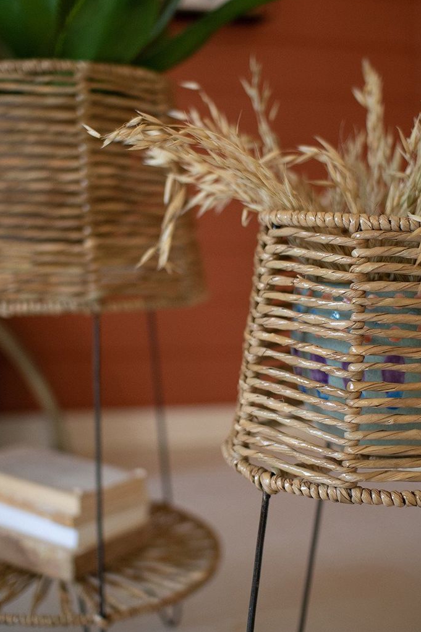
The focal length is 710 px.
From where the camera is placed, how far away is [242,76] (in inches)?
86.7

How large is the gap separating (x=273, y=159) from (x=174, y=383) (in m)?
1.64

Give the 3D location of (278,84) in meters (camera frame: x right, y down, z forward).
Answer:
(0.21, -0.73, 2.24)

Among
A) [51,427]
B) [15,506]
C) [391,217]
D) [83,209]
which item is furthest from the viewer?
[51,427]

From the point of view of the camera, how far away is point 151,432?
2.23m

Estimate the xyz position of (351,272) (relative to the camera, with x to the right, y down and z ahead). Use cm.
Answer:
(10, -3, 52)

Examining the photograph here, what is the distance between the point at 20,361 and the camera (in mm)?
1918

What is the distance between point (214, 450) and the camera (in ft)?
7.13

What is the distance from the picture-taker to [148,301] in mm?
889

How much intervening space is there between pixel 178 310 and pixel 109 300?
55.0 inches

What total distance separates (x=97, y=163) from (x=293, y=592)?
848 mm

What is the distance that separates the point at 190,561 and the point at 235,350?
1301 mm

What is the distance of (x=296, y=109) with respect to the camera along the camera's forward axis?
7.35 feet

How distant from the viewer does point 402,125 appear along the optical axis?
2.23 metres

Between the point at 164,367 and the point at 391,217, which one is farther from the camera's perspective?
the point at 164,367

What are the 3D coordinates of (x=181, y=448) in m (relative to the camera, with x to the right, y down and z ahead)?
(-0.09, 0.41, 2.21)

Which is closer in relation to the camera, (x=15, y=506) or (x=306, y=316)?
(x=306, y=316)

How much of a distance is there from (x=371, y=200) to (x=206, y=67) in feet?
5.55

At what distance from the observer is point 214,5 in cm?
210

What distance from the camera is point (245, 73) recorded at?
2.20m

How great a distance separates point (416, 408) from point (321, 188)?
1067mm

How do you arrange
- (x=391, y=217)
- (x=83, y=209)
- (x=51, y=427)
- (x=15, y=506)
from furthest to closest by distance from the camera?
(x=51, y=427)
(x=15, y=506)
(x=83, y=209)
(x=391, y=217)

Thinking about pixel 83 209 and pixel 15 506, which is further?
pixel 15 506
